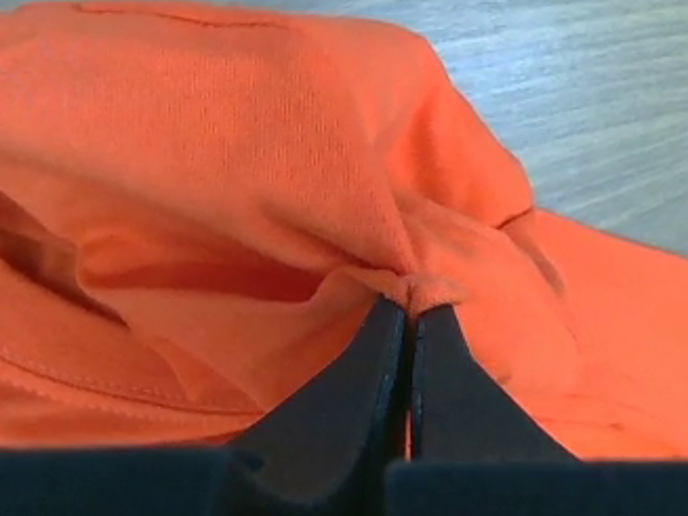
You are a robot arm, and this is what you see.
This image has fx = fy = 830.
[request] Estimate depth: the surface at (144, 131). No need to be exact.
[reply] The surface at (144, 131) appears at a camera distance of 17 cm.
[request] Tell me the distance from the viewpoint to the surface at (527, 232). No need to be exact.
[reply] Looking through the camera, the surface at (527, 232) is about 26 cm away.
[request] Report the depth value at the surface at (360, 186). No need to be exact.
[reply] The surface at (360, 186) appears at a camera distance of 16 cm.
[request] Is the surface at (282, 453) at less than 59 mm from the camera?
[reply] No
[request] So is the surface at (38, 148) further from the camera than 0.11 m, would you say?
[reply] Yes
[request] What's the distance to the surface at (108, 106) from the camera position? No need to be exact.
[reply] Seen from the camera, the surface at (108, 106) lies at a depth of 17 cm.
